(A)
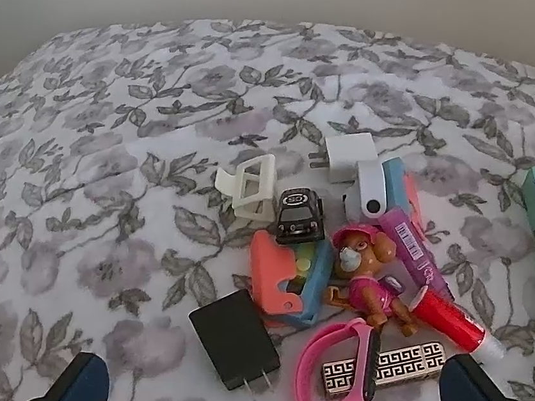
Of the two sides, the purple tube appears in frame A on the right.
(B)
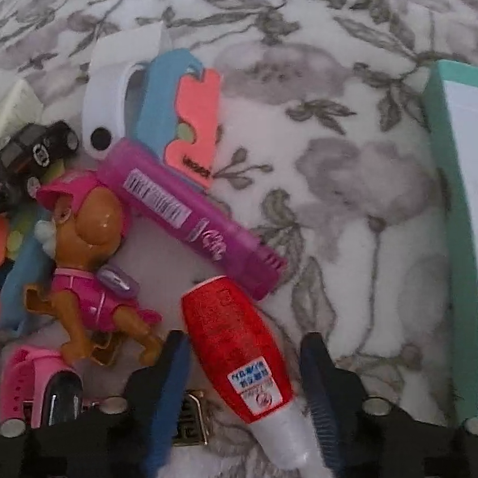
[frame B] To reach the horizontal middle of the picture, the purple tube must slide right.
